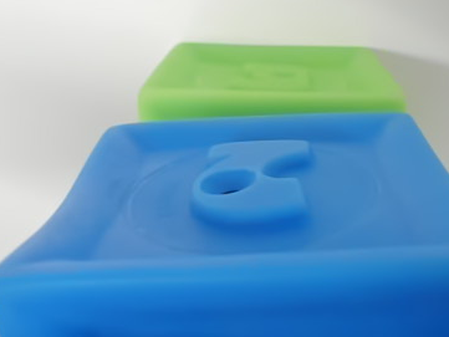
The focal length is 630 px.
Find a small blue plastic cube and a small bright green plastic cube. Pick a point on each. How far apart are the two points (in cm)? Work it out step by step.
Small blue plastic cube: at (276, 309), depth ≈ 7.2 cm
Small bright green plastic cube: at (202, 81), depth ≈ 13.8 cm
Difference across the image ≈ 3.5 cm
Depth difference = 13.8 - 7.2 = 6.6 cm
Straight-line distance = sqrt(difference across the image^2 + depth difference^2) = sqrt(3.5^2 + 6.6^2) = 7.5 cm
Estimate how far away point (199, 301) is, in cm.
7.1
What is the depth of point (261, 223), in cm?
8.3
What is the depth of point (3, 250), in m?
0.194
